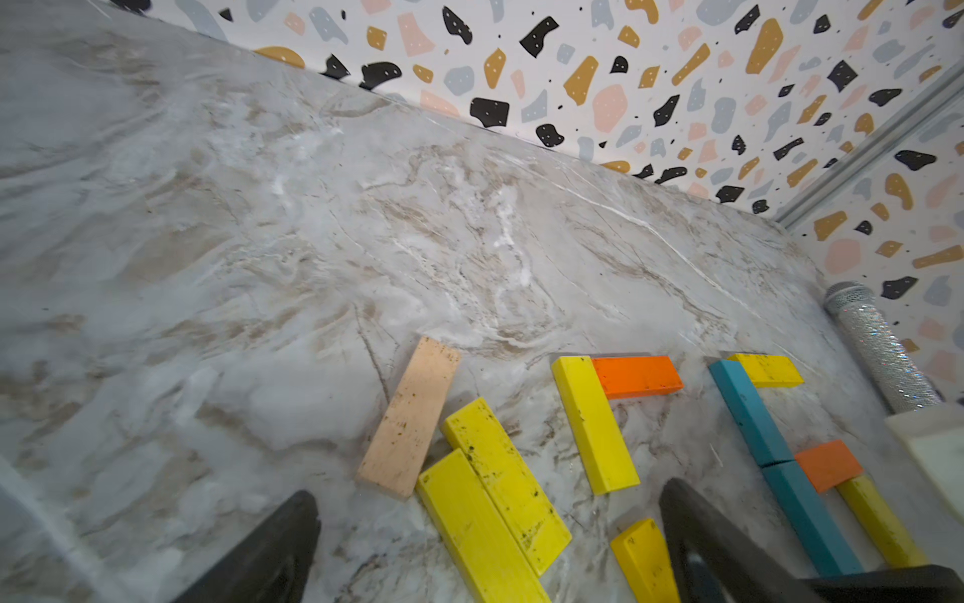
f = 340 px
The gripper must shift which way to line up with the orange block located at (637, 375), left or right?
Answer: right
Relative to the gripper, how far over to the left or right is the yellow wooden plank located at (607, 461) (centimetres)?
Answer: right by 8.6cm
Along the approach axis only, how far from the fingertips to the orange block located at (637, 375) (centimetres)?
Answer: 16.2cm
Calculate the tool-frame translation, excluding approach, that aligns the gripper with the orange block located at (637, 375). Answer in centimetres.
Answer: right by 13.2cm, down by 7.9cm
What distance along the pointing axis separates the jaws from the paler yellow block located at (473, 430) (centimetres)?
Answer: 9.0cm
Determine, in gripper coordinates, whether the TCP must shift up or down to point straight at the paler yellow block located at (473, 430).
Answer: down
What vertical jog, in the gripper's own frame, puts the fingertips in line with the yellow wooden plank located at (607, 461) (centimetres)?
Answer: down by 9.2cm
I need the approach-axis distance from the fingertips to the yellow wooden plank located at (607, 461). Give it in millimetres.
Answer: 94mm
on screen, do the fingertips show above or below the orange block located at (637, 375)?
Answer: below
